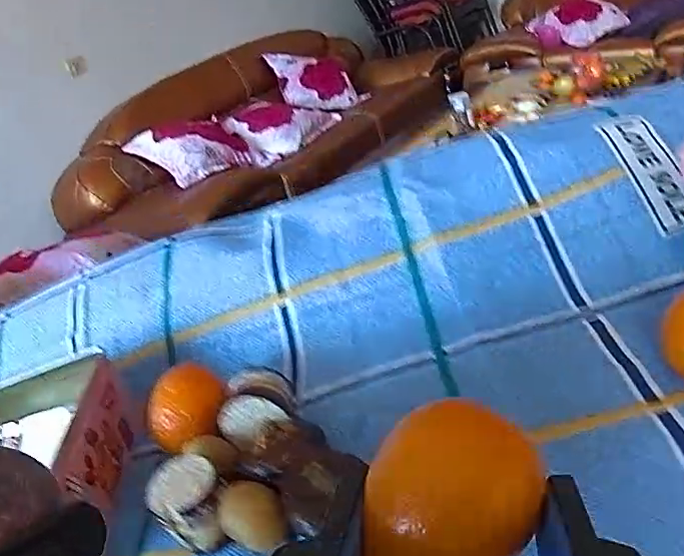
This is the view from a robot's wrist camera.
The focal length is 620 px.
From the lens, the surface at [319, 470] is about 23 cm away.
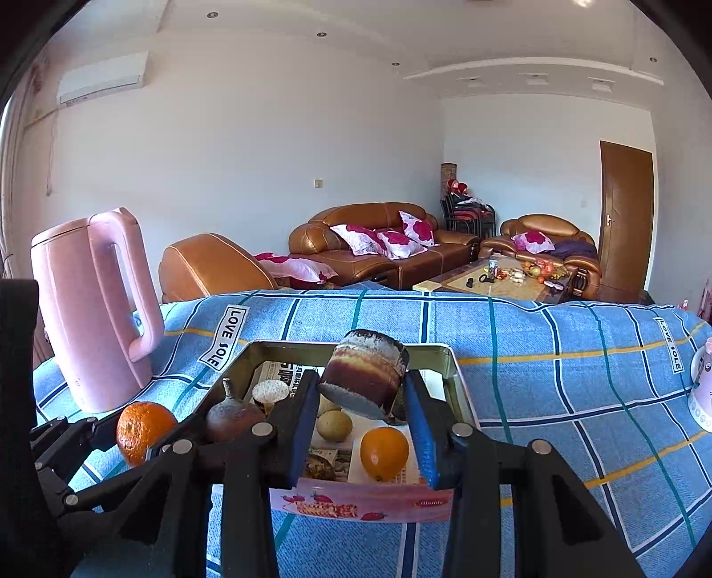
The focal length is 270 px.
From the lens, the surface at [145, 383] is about 25 cm away.
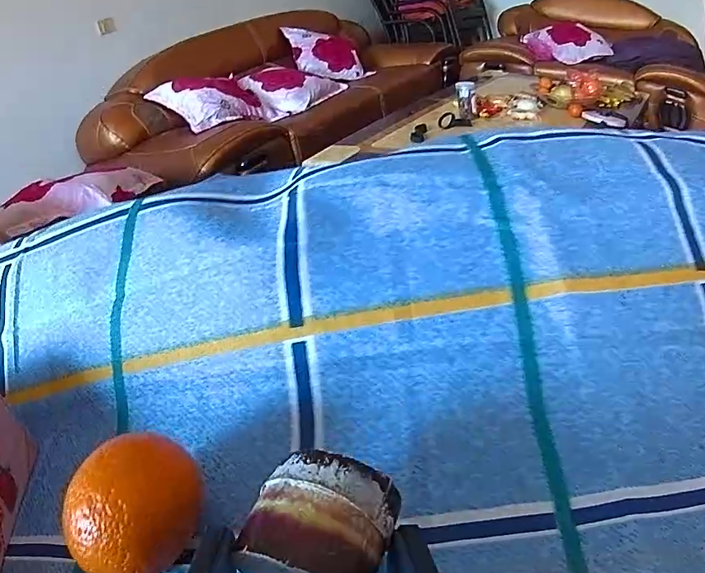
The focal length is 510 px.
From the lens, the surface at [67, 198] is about 119 cm away.
